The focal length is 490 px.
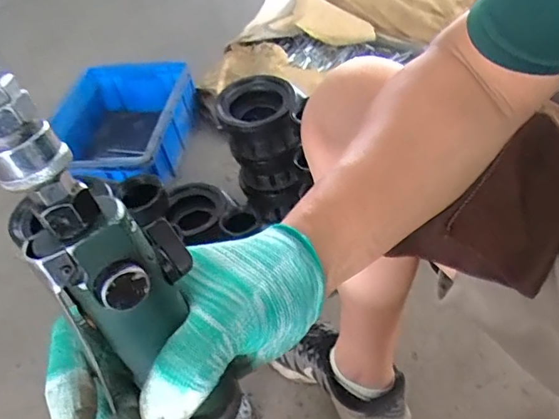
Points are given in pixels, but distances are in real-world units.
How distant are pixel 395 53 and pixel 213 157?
0.56m

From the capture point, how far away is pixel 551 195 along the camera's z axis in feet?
1.31

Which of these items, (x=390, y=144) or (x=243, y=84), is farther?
(x=243, y=84)

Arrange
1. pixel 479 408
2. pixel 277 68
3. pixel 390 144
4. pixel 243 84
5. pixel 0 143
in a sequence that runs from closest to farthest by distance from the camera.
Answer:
pixel 0 143 → pixel 390 144 → pixel 479 408 → pixel 243 84 → pixel 277 68

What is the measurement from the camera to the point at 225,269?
250mm

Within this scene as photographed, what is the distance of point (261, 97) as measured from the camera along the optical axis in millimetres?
937

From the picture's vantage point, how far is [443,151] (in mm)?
346

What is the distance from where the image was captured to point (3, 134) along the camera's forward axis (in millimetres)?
165

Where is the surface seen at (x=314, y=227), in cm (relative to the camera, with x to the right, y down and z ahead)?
(2.1, 1.1, 29.3)

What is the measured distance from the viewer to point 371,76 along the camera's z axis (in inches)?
18.21

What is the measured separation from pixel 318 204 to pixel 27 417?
2.429 ft

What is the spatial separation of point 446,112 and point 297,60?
3.327ft

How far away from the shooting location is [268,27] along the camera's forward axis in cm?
133.4

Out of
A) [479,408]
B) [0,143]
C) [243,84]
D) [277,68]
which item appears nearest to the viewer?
[0,143]

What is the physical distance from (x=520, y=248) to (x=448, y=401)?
0.42 m

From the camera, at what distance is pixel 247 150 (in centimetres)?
92.1

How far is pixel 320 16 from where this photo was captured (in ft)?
4.14

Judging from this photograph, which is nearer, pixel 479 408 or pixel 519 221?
pixel 519 221

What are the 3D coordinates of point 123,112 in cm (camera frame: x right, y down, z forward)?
(-40.4, -25.1, 131.1)

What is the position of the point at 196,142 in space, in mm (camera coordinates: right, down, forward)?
(-206, -167, 1240)

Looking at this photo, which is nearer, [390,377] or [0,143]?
[0,143]

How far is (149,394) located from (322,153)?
31.5 centimetres

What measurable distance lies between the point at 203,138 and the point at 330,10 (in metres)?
0.46
